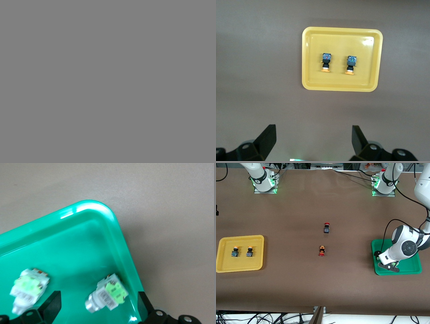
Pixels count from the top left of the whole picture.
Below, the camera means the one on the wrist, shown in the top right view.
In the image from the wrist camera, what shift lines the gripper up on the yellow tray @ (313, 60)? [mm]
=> left: 31, up: 102
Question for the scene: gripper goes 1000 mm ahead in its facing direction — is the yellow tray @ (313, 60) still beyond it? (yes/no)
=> no
